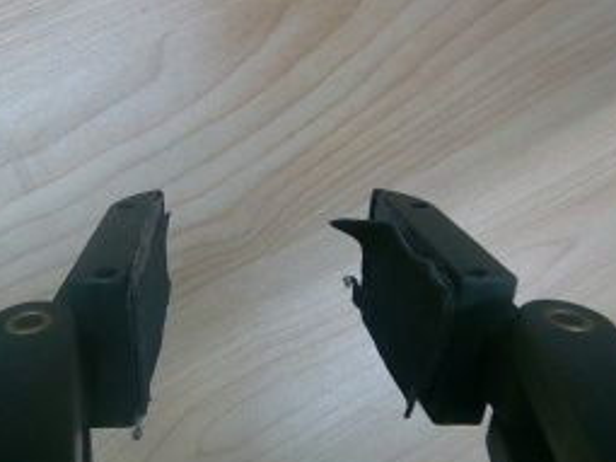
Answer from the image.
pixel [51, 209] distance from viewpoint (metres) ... 0.162
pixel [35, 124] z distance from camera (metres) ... 0.164
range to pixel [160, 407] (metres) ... 0.161
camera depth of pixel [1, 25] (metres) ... 0.166
